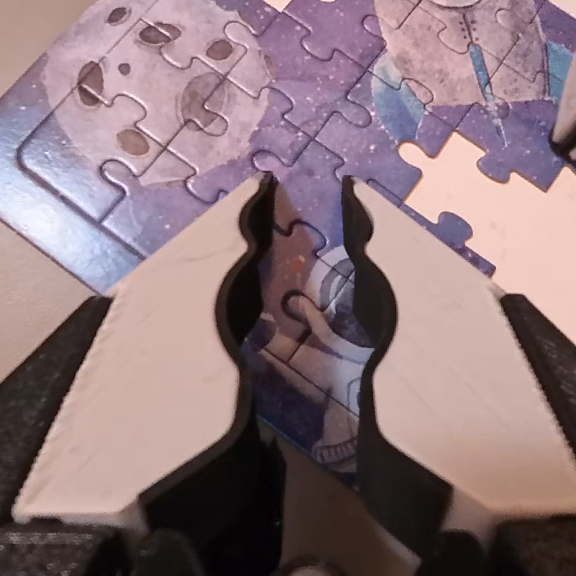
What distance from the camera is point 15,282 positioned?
0.151m

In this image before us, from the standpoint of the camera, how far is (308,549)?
0.467ft

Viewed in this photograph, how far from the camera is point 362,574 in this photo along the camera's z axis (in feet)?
0.464

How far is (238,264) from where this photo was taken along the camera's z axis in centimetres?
10.2

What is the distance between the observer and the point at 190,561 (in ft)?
0.204
